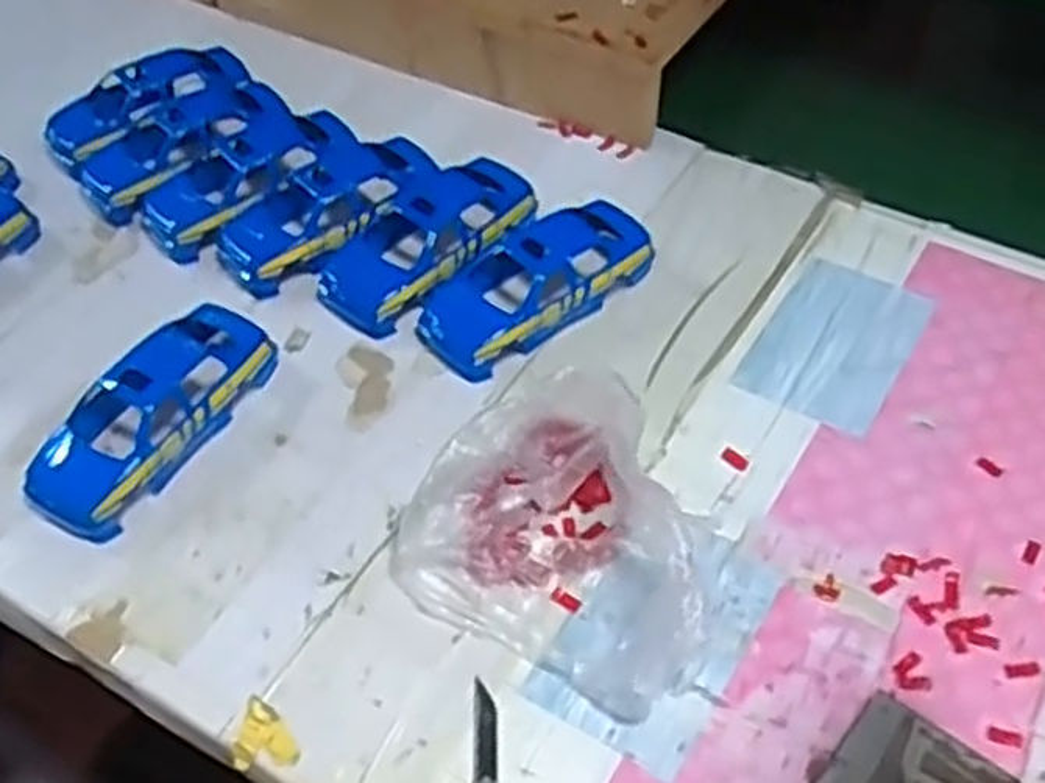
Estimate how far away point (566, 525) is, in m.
0.407
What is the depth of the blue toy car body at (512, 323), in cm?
55.0
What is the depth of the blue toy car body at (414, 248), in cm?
57.3
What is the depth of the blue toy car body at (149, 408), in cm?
49.7
